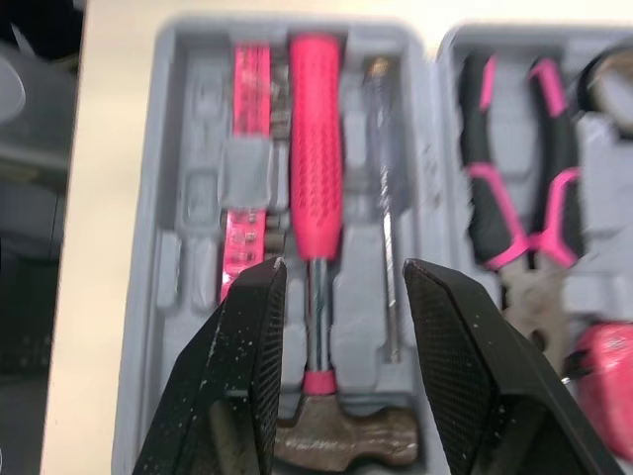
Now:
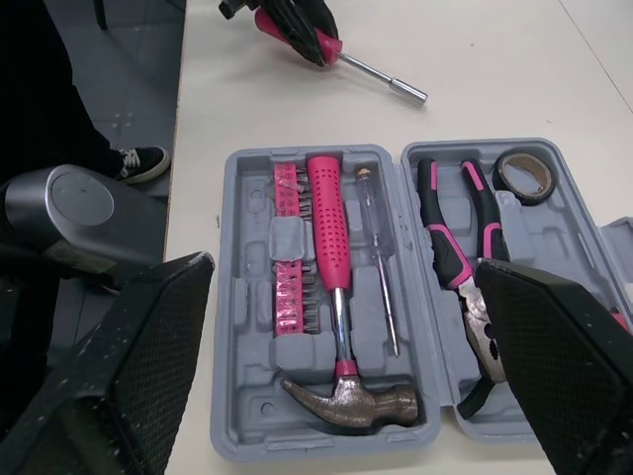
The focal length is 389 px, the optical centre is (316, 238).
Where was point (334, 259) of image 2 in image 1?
[316, 214]
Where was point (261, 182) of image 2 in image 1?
[218, 71]
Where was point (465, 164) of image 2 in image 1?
[538, 68]
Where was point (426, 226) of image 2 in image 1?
[467, 166]
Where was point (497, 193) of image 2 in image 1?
[583, 118]
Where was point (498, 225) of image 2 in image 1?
[576, 173]
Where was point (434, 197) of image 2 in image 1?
[482, 122]
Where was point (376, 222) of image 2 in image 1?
[388, 153]
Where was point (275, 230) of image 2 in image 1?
[229, 158]
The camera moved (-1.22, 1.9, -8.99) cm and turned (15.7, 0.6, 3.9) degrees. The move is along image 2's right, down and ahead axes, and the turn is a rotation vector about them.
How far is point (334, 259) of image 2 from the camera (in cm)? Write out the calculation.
Same point in image 1: (316, 214)
Lens distortion: small
Corrected for the turn = (316, 214) rotated by (-15.7, -0.6, -3.9) degrees = (314, 322)
Parallax in y = 322 - 259 = 63 px
Pixels from centre = 322 - 238 = 84 px
Depth = (focal length × move down - pixels from centre × move ahead) / parallax = (389 × 1.9 - 84 × (-8.99)) / 63 = (739.1 - (-755.16)) / 63 = 1494.26 / 63 = 23.7 cm
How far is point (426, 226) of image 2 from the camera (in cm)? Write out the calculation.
Same point in image 1: (467, 166)
Lens distortion: small
Corrected for the turn = (467, 166) rotated by (-15.7, -0.6, -3.9) degrees = (458, 264)
Parallax in y = 264 - 226 = 38 px
Pixels from centre = 264 - 238 = 26 px
Depth = (focal length × move down - pixels from centre × move ahead) / parallax = (389 × 1.9 - 26 × (-8.99)) / 38 = (739.1 - (-233.74)) / 38 = 972.84 / 38 = 25.6 cm
